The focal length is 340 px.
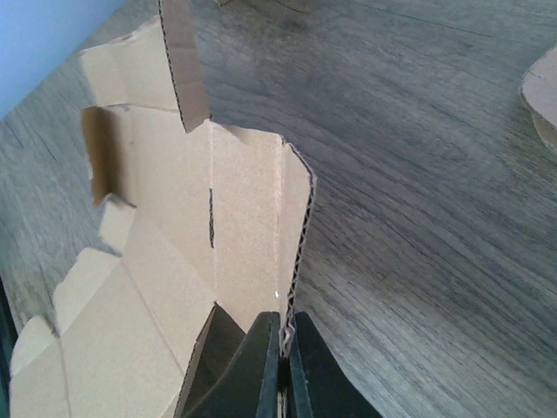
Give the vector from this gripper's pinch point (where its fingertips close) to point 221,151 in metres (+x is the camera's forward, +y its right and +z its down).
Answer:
(0.039, -0.023, -0.057)

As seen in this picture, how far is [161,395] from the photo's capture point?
0.629ft

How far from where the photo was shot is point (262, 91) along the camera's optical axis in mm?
342

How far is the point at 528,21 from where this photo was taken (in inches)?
10.46

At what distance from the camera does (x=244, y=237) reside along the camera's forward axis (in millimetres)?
131

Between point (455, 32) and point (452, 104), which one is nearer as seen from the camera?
point (452, 104)

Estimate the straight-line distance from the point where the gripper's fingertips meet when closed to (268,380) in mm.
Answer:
34

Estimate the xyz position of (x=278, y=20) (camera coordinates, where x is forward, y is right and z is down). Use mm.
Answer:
(379, 1, -212)

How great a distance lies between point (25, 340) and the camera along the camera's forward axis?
0.313 metres

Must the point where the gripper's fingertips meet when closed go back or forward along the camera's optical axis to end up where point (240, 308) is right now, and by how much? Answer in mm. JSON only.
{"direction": "forward", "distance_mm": 47}

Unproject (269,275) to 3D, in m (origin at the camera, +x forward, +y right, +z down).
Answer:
(0.124, -0.003, 0.024)

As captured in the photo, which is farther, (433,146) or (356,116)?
(356,116)

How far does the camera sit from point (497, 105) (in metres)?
0.247

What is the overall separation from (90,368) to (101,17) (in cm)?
58.8

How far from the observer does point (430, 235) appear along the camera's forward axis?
22.7 cm

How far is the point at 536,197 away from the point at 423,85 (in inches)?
4.78

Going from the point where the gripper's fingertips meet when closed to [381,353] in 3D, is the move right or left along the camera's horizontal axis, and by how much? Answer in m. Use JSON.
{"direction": "right", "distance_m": 0.063}

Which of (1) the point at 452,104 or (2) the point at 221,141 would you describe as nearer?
(2) the point at 221,141

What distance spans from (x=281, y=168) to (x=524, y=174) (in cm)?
19.3

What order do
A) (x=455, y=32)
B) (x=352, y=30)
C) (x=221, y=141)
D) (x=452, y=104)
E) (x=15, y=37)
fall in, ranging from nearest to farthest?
(x=221, y=141)
(x=452, y=104)
(x=455, y=32)
(x=352, y=30)
(x=15, y=37)

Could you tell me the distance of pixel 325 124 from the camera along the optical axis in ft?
0.972

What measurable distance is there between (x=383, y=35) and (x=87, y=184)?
348 millimetres

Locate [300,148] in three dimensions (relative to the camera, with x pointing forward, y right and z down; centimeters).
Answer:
(29.5, 2.1, -5.2)

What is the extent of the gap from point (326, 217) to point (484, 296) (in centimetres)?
11.4

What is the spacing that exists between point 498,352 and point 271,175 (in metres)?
0.171

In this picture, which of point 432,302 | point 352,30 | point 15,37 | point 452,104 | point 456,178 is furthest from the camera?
point 15,37

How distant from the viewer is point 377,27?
0.321 metres
